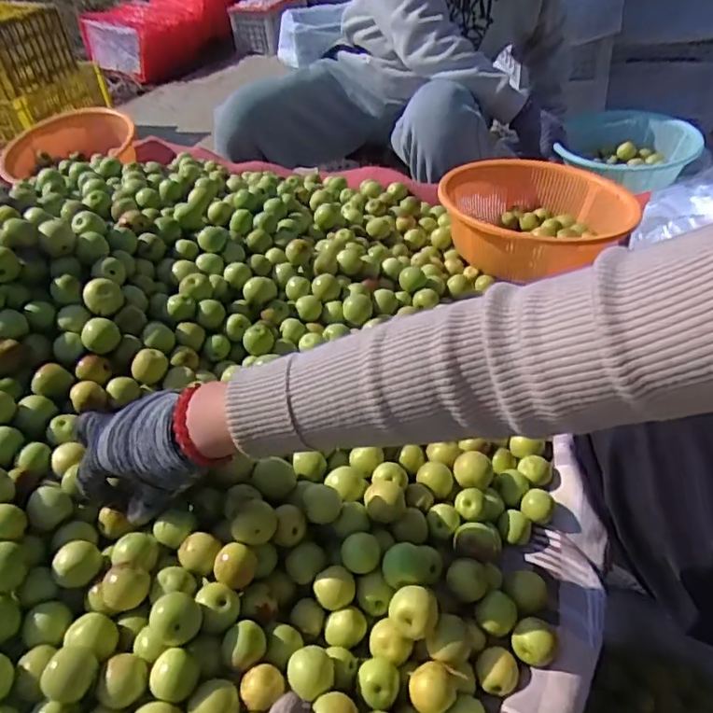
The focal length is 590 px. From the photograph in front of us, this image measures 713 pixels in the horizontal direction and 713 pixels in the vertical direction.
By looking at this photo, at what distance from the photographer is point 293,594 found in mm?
471

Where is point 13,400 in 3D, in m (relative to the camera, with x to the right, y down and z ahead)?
(-0.308, 0.040, 0.528)

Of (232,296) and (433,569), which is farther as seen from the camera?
(232,296)

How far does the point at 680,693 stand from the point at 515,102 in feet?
3.513

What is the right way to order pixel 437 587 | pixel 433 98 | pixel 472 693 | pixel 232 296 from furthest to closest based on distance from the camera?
pixel 433 98, pixel 232 296, pixel 437 587, pixel 472 693

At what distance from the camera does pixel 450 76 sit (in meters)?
1.156

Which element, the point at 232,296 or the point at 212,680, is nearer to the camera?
the point at 212,680

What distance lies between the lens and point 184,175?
90.4 centimetres

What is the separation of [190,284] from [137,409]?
268mm

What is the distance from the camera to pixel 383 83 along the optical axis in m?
1.389

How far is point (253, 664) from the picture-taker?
404mm

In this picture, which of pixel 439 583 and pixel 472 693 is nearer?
pixel 472 693

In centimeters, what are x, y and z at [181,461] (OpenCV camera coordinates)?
(-12.0, 7.2, 40.1)

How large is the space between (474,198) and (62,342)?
66.2 centimetres

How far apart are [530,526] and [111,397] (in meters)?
0.410

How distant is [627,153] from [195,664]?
1.226 meters

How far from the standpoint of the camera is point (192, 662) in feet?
1.301

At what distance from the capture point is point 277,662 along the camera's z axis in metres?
0.416

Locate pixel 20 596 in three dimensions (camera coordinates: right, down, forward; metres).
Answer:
(-0.248, 0.177, 0.432)

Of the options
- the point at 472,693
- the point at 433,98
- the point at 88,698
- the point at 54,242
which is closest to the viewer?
the point at 88,698

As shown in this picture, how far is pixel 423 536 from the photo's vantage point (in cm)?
49.7

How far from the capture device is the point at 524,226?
0.881 metres

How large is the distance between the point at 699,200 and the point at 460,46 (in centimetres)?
52.5
